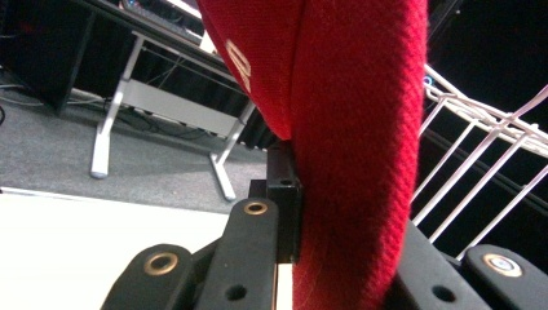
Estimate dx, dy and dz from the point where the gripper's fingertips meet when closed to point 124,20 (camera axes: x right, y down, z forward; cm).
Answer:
(-51.5, -46.6, 82.9)

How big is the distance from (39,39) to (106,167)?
67.5 centimetres

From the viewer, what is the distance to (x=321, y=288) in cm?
7.8

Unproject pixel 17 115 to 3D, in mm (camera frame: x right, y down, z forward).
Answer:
(-1200, -186, 1302)

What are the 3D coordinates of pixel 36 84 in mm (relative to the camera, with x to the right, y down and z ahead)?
(-1158, -345, 1358)

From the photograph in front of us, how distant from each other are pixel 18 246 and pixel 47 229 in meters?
0.037

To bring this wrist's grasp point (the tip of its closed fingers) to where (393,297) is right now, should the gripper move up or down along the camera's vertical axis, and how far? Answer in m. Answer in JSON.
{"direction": "down", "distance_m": 0.022}

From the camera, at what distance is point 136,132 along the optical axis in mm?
1730

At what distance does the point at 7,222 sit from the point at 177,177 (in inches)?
48.73

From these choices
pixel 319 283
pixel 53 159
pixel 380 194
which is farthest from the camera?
pixel 53 159

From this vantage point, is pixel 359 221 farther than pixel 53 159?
No

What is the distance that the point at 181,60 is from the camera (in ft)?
5.418

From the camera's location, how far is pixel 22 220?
36.4 cm

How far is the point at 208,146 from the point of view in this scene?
207.5 cm

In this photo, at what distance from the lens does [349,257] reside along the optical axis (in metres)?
0.065

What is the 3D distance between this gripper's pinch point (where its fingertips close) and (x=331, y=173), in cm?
4.6

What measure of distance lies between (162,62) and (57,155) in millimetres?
736

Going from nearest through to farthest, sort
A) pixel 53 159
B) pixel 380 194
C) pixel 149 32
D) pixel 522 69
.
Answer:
pixel 380 194, pixel 149 32, pixel 522 69, pixel 53 159

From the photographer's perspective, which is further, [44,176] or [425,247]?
[44,176]

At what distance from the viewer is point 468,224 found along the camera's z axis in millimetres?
1095

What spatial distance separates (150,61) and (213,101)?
45.4cm

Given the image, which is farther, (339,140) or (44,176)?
(44,176)

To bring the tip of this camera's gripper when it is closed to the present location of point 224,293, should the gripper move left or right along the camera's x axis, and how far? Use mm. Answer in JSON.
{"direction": "left", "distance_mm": 19}

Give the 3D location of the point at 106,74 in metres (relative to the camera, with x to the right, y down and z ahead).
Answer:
(-1.018, -0.493, 1.693)

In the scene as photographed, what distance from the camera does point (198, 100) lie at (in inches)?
72.60

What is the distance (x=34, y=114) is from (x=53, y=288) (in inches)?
57.00

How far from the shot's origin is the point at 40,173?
43.96 inches
